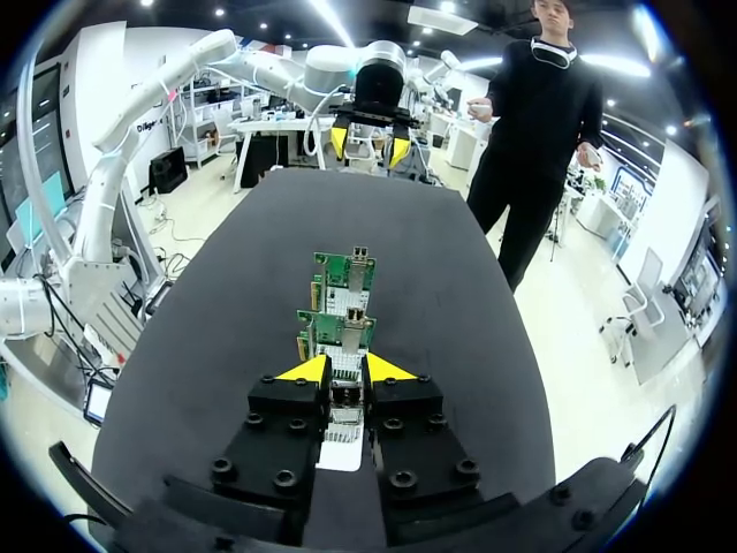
What's the range from the camera to point [261, 152]?
=> It's 2.28 metres away.
Range to point [211, 158]?
=> About 3.35 metres from the camera.
Work out whether point [161, 172] or point [380, 338] is the more distant one.
=> Point [161, 172] is farther.
Tell me how far into the scene point [175, 427] sits, measured from the camera.
=> Depth: 0.20 metres.
What distance separates point [475, 128] from the camera?
=> It's about 2.87 metres away.
Point [384, 80] — depth?
=> Somewhere near 0.26 metres.
Can you measure point [161, 172] to point [211, 158]?
=> Around 1.30 metres, point to point.
